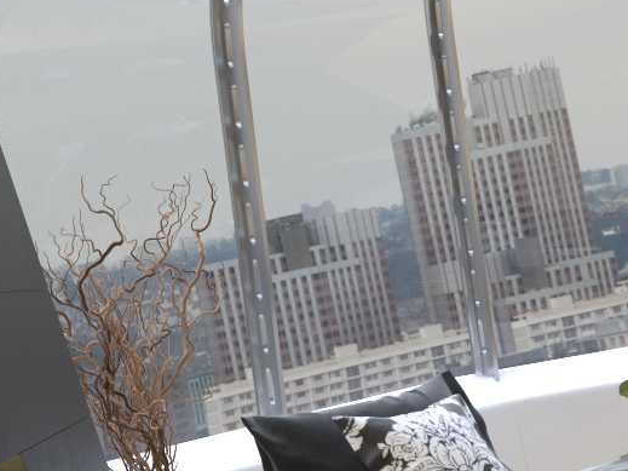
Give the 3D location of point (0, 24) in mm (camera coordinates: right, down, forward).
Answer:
(-1431, -961, 4918)

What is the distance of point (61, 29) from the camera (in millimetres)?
5033

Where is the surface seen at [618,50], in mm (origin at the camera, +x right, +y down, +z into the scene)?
(1576, -956, 5574)

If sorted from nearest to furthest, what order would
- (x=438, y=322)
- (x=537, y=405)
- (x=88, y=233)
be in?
(x=88, y=233), (x=537, y=405), (x=438, y=322)

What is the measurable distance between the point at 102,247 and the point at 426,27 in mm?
2046

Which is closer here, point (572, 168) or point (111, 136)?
point (111, 136)

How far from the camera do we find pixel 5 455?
2.73 m

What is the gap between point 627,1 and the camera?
550cm

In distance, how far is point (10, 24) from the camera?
16.2 feet

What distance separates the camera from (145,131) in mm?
5286

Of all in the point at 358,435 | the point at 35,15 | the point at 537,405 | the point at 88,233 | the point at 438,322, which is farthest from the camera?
the point at 438,322

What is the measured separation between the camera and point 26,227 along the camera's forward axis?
11.0 feet

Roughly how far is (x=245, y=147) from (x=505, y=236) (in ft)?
5.31

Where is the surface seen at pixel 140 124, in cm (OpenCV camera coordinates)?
(-85, -55, 527)

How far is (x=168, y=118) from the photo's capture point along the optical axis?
209 inches

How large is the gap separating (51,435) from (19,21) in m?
2.45

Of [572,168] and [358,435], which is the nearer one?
[358,435]

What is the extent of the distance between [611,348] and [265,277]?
207cm

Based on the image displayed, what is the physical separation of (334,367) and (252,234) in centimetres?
93

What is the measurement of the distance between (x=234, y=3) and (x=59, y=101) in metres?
0.95

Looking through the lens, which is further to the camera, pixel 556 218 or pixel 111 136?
pixel 556 218

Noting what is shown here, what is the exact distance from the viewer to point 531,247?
5956mm

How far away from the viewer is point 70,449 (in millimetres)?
3316
